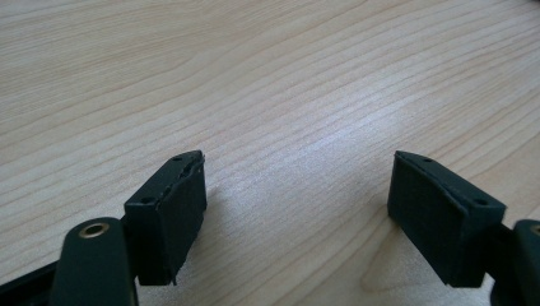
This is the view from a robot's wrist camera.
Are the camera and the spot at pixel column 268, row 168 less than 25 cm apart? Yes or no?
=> yes
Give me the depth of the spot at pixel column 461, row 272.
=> It's about 6.1 cm away.
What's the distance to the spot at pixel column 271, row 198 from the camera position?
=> 10.7 cm from the camera.
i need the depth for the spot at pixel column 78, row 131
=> Approximately 12.2 cm.
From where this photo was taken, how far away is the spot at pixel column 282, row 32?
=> About 15.5 cm.
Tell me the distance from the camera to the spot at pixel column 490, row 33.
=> 15.4 cm from the camera.
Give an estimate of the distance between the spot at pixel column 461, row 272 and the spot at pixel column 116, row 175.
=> roughly 11.8 cm
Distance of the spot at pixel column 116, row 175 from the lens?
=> Around 11.2 cm.
